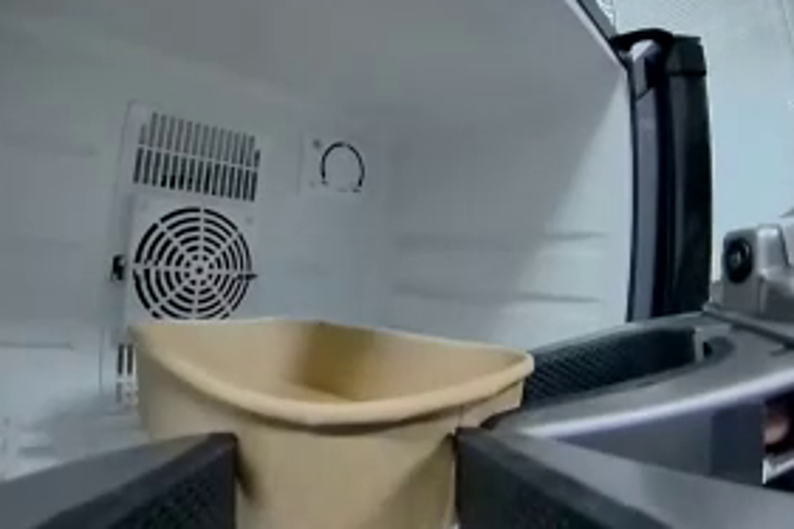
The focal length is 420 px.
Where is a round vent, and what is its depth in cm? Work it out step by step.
Pixel: (190, 267)
Edges: (134, 263), (250, 263)
Size in pixels = 250 - 134 = 116 px
Physical size ≈ 7.8 cm
Distance from the camera = focal length * physical size / size in pixels = 420 * 7.8 / 116 = 28.2 cm
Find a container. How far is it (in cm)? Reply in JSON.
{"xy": [340, 417], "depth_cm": 8.2}
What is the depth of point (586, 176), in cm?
25.3
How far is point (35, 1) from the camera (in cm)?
18.0
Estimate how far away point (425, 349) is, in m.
0.153
